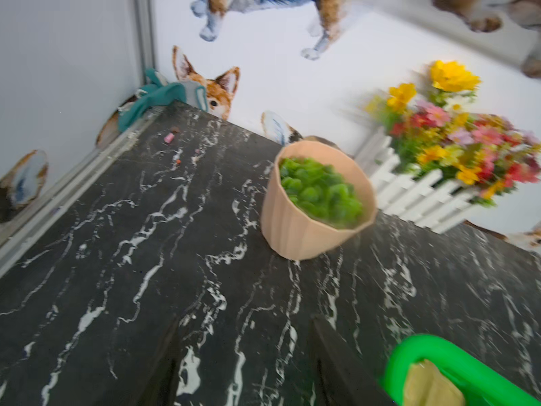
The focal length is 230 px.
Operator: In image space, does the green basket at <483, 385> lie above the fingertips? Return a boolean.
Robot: false
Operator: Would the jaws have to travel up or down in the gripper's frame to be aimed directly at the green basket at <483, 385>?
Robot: down
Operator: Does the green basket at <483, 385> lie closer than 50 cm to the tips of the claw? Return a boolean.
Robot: true
